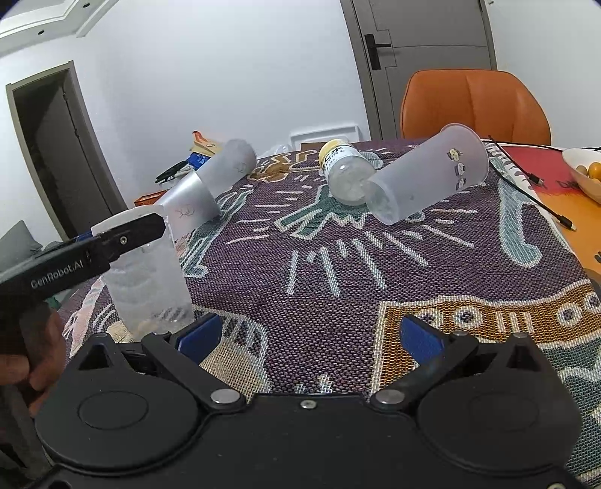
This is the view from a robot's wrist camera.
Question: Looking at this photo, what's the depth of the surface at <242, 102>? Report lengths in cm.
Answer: Somewhere near 172.4 centimeters.

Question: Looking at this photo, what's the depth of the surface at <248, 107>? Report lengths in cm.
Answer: Somewhere near 173.9 centimeters.

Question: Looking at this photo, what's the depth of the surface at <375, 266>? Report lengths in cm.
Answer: Somewhere near 24.4 centimeters.

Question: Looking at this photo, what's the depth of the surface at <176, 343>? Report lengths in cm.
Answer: Somewhere near 9.2 centimeters.

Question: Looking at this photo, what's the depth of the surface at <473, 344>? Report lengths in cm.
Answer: Somewhere near 7.7 centimeters.

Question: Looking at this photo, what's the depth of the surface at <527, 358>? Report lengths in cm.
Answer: Somewhere near 6.3 centimeters.

